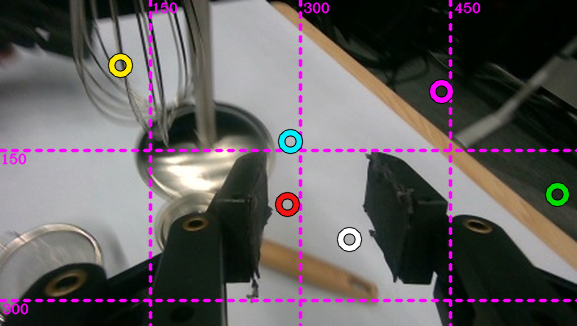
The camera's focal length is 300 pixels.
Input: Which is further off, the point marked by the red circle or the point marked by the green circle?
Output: The point marked by the green circle, it's more distant.
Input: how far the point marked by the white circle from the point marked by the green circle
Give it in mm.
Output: Best guess: 1511 millimeters.
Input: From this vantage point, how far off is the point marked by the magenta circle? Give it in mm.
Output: I'd estimate 1610 millimeters.
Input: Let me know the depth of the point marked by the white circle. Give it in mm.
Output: Roughly 294 millimeters.
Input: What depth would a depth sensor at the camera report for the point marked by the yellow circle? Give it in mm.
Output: 382 millimeters, roughly.
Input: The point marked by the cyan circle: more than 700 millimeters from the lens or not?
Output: No
